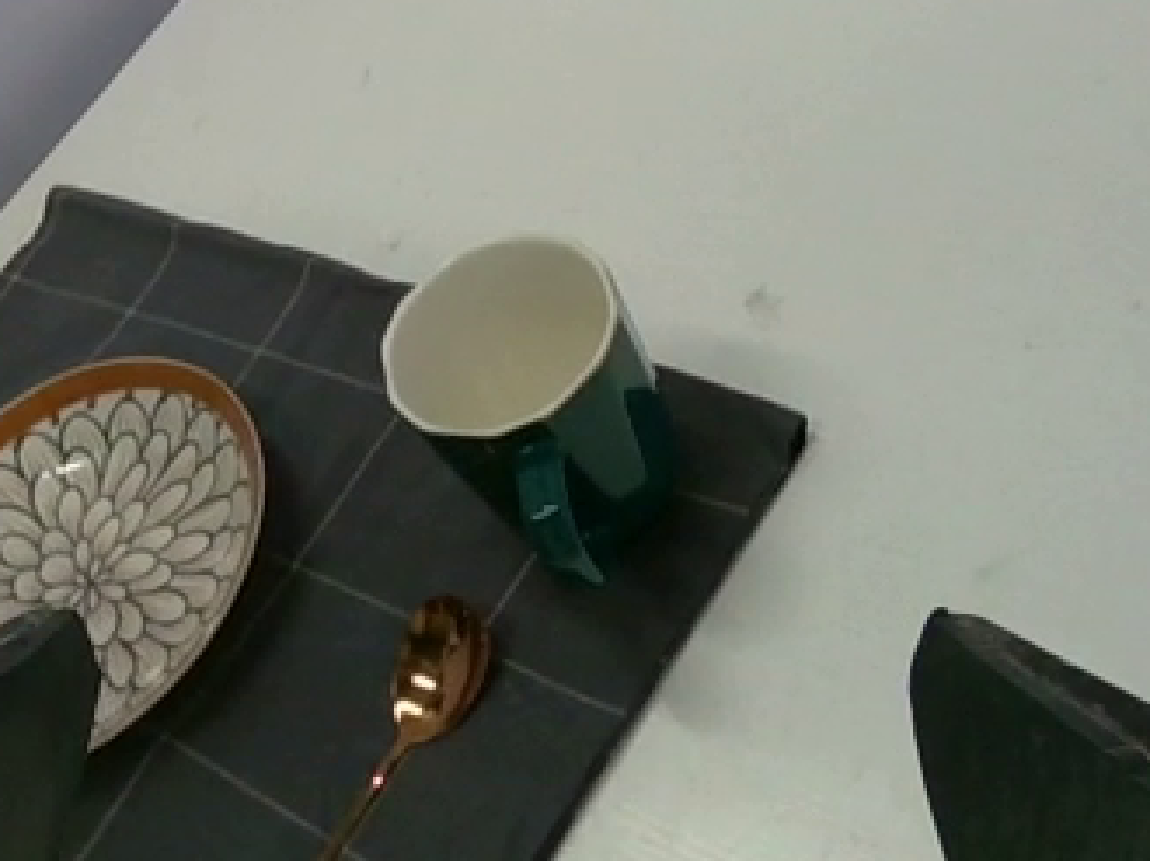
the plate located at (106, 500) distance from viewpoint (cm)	63.1
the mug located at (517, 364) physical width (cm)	7.5
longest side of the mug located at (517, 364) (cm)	11.3
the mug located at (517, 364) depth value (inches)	18.6
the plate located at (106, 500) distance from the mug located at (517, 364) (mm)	249
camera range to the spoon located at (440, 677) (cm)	49.8
